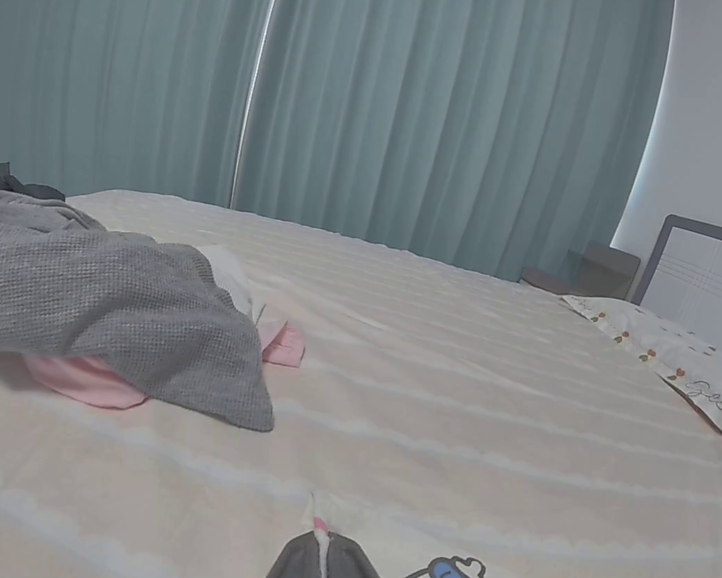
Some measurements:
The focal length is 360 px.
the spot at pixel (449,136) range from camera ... 138 centimetres
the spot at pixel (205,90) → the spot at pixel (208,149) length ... 23 centimetres
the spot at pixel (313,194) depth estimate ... 142 centimetres
